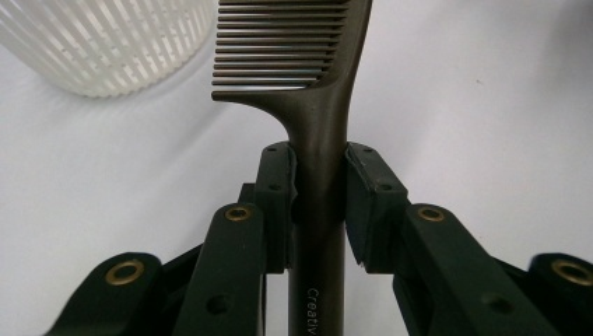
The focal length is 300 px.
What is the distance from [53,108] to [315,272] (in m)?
0.197

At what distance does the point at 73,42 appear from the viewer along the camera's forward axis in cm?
14.9

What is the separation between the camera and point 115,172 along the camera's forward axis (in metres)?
0.174

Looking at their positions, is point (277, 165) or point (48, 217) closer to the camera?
point (277, 165)

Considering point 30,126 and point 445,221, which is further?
point 30,126

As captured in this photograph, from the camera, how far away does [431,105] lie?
8.14 inches

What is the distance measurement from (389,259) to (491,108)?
0.181 meters

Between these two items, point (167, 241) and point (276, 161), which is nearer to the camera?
point (276, 161)

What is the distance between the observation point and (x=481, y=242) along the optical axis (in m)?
0.170

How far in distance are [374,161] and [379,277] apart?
0.302 feet

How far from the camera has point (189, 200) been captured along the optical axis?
0.170 m

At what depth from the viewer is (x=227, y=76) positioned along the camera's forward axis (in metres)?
0.089

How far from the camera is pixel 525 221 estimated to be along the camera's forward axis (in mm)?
177

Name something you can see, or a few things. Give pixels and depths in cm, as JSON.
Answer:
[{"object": "basket", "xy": [105, 42], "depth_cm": 15.7}]

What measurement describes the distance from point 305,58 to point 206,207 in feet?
0.360

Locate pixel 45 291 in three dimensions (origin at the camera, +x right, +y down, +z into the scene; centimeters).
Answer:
(-12.3, 6.0, 14.7)

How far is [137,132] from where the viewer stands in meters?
0.185

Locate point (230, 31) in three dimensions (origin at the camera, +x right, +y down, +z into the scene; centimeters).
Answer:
(-1.9, -4.0, 8.9)
